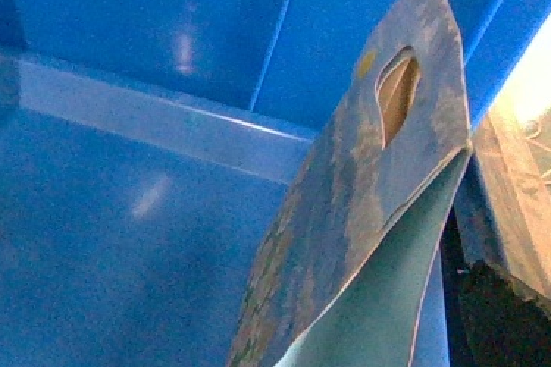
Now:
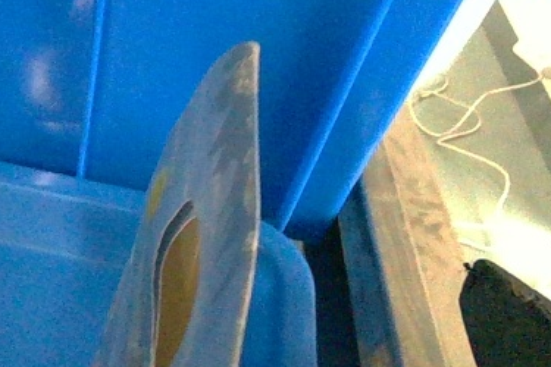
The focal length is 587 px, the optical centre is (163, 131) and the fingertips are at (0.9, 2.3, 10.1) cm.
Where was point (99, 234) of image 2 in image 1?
[263, 153]
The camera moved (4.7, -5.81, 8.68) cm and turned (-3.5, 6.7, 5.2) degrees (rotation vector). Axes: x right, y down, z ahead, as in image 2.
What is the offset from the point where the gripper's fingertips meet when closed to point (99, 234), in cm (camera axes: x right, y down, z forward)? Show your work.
Match in image 1: (263, 153)
Lens distortion: small
Without the rotation = (263, 153) rotated by (3.5, -6.7, -5.2) degrees = (193, 111)
Shift in y = 111 - 234 = -123 px
Pixels from centre = 111 - 131 = -20 px
Depth = (focal length · move down - pixels from centre · move ahead) / shift = (587 · (-5.81) - (-20) · 8.68) / (-123) = (-3410.47 - (-173.6)) / (-123) = -3236.87 / (-123) = 26.3 cm
Right of the camera = (x - centre x) · depth / focal length = (99 - 163) · 26.3 / 587 = -2.9 cm
Down from the camera = (y - centre y) · depth / focal length = (234 - 131) · 26.3 / 587 = 4.6 cm
Offset = (right, down, depth) - fingertips = (-2.9, 4.6, 26.3) - (0.9, 2.3, 10.1) = (-3.8, 2.3, 16.2) cm
Would the fingertips close on that exact spot? no
